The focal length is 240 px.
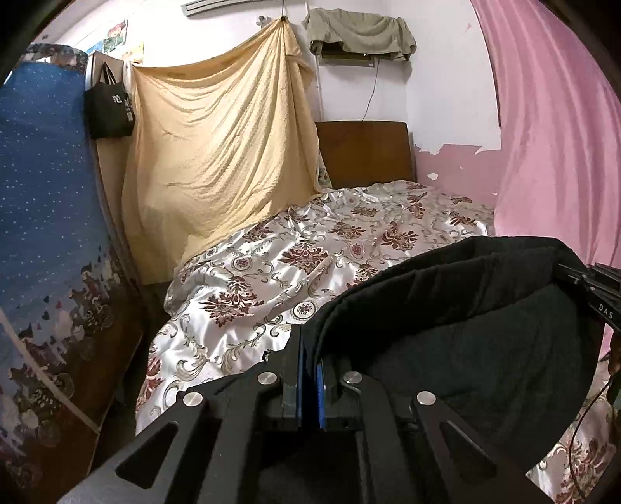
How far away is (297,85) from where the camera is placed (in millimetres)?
1220

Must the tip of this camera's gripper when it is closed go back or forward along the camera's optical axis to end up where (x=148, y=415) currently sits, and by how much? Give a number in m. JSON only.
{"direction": "forward", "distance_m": 0.164}

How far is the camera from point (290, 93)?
47.12 inches

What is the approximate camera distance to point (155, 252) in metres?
1.05

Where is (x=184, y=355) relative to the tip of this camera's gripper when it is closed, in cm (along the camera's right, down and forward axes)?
(-24.0, 13.3, 27.4)

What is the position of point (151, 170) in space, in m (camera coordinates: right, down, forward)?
(-0.790, -0.508, 0.958)

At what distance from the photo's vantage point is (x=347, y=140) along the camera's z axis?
1.47 metres

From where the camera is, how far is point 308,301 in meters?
0.57

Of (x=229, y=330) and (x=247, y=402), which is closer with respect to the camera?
(x=247, y=402)

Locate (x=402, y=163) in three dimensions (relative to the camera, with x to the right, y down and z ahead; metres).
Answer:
(0.718, -0.799, 1.577)

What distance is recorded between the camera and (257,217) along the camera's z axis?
104.3 centimetres

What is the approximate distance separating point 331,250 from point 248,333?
0.40 meters

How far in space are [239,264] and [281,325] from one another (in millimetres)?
256

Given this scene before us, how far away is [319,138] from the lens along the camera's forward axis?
1438mm

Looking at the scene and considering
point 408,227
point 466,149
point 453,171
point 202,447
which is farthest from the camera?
point 453,171

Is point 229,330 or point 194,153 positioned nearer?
point 229,330

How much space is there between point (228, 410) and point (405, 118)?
2.04m

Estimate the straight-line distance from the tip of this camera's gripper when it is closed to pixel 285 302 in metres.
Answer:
0.43

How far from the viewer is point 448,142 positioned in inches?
46.46

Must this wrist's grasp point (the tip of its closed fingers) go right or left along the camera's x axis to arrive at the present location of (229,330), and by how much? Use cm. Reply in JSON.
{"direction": "left", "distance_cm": 16.2}

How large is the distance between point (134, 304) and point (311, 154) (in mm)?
1356

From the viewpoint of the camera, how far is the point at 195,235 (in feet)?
3.35

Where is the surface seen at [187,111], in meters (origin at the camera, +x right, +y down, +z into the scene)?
(-0.705, -0.932, 1.054)

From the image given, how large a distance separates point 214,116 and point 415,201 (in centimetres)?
121.6

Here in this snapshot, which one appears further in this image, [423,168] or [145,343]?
[423,168]

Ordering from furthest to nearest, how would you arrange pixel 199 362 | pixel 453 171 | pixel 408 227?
pixel 453 171 → pixel 408 227 → pixel 199 362

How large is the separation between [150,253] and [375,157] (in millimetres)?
1571
